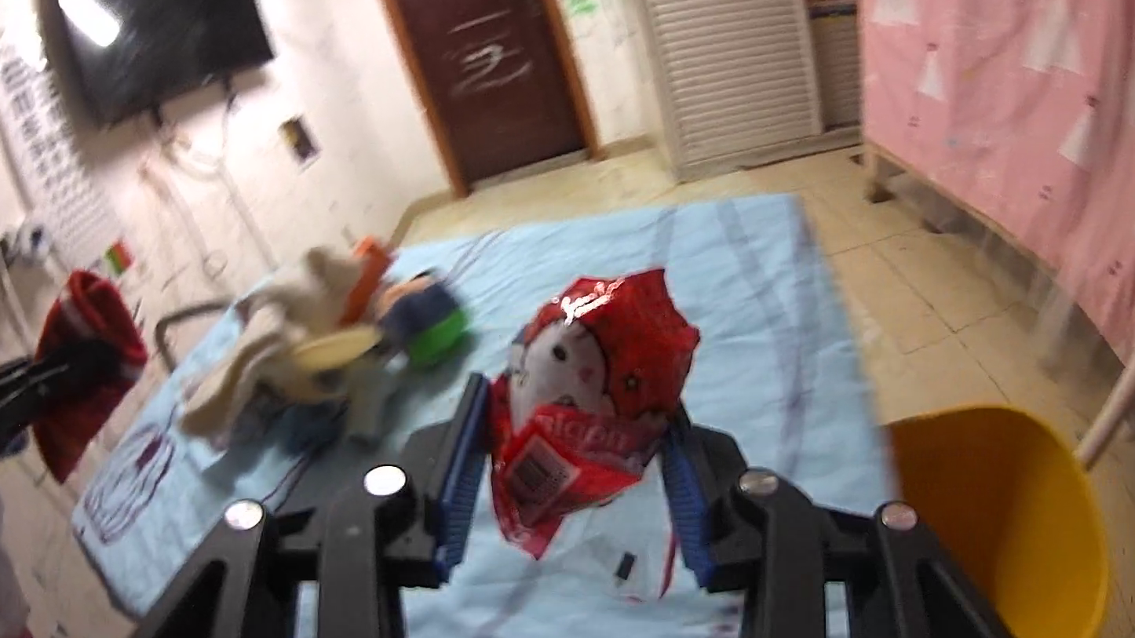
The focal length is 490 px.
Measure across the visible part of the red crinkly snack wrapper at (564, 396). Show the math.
Actual size ≈ 3.6 cm
Opposite edges: (508, 368), (658, 443)
Apparent size = √((658 - 508)² + (443 - 368)²) = 168 px
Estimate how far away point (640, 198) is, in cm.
217.8
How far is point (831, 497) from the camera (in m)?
0.151
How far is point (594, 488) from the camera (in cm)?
8.8
